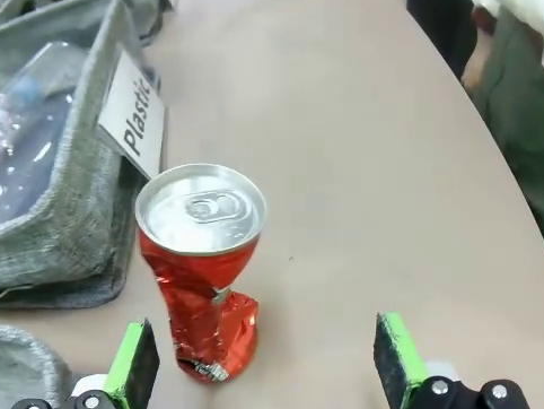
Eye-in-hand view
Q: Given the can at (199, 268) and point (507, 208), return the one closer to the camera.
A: The can at (199, 268).
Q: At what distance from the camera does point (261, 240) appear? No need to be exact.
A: 29 centimeters.
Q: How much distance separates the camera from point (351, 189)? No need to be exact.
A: 31 centimeters.
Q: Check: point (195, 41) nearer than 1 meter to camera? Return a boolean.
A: True
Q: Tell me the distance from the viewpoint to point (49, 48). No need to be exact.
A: 35 centimeters.
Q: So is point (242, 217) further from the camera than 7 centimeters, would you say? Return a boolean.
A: True
